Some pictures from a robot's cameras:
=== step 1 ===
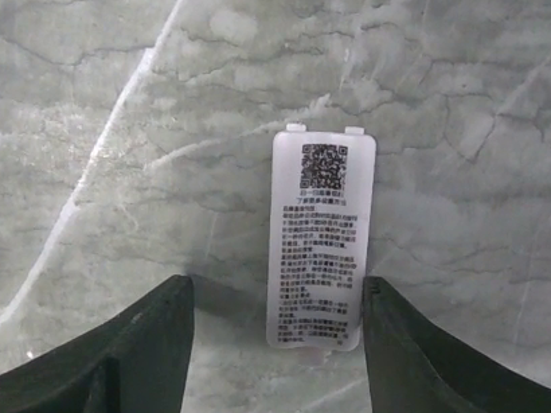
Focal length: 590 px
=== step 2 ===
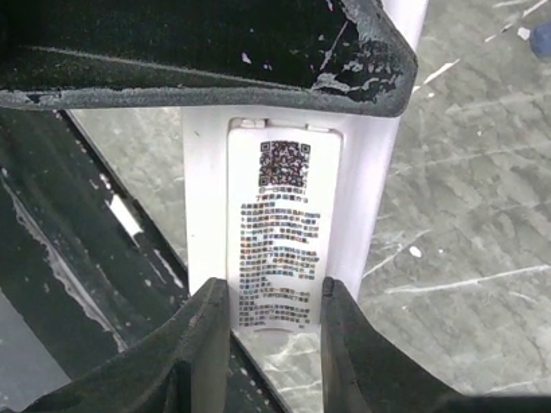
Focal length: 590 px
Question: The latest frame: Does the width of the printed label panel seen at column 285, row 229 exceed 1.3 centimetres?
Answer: Yes

